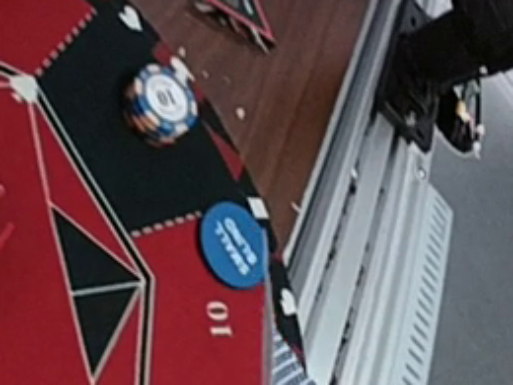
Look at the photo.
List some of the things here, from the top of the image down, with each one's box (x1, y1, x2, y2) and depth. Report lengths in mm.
1. poker chip: [124, 63, 197, 146]; 347 mm
2. blue round button: [199, 201, 268, 290]; 360 mm

